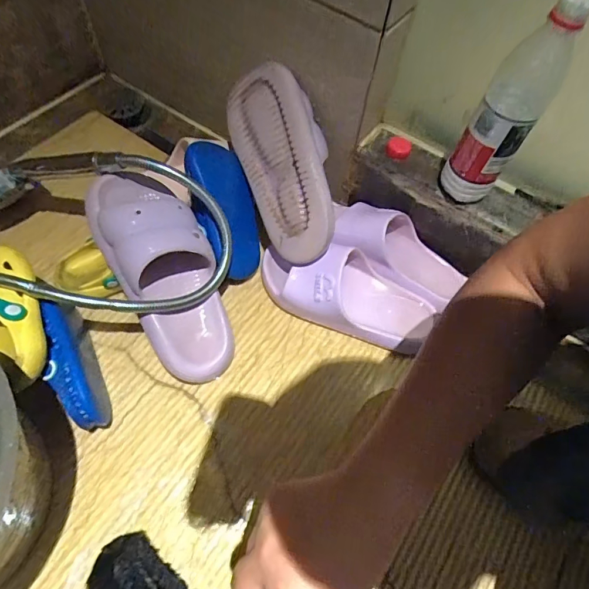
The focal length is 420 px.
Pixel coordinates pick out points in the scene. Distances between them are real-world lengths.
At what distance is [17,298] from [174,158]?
287 millimetres

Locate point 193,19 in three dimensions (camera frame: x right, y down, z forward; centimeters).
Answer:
(-15.4, -42.1, 64.7)

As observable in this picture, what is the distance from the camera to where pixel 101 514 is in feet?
1.42

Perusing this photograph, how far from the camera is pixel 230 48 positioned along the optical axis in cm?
65.9

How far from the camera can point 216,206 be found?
507mm

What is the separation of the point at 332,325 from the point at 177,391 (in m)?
0.20

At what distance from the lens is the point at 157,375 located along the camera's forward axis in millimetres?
509

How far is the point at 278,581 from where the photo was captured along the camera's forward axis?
0.856 feet

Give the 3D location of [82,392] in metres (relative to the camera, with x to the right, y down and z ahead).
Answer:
(-0.214, 0.099, 0.427)

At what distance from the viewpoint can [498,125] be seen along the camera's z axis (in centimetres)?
43.3

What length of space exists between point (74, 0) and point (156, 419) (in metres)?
0.66

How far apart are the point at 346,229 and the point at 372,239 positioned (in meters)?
0.04

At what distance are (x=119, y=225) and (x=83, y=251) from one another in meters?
0.11

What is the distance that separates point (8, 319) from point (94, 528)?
0.23 metres

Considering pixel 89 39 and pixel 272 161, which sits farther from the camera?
pixel 89 39

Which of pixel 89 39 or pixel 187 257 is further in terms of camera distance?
pixel 89 39

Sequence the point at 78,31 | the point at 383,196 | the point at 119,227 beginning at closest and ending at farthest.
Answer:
the point at 119,227 < the point at 383,196 < the point at 78,31

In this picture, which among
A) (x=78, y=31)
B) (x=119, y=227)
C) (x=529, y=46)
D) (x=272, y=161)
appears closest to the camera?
(x=529, y=46)

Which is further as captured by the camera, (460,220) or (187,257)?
(460,220)

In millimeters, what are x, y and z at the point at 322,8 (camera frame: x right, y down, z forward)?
(31, -309, 456)

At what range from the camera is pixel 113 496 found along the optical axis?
0.44 m

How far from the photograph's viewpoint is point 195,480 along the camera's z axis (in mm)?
459

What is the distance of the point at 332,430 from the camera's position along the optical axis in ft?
1.63
